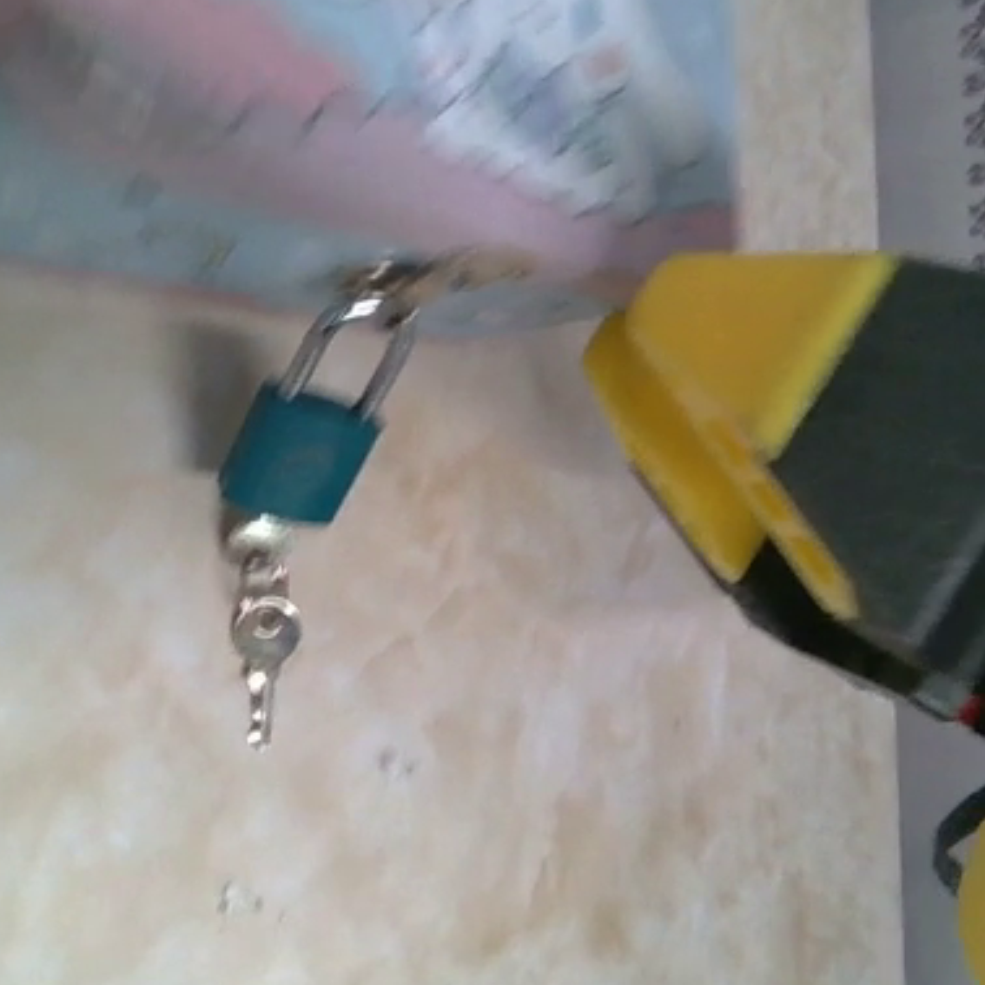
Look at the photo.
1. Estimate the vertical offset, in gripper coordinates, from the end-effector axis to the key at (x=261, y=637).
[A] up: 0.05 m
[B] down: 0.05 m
[B] down: 0.05 m
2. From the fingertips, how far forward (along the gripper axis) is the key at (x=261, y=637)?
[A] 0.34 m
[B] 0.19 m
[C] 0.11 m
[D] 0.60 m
[C] 0.11 m
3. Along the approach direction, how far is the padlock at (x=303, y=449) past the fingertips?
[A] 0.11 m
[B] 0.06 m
[A] 0.11 m
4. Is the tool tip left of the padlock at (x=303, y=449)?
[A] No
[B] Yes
[A] No
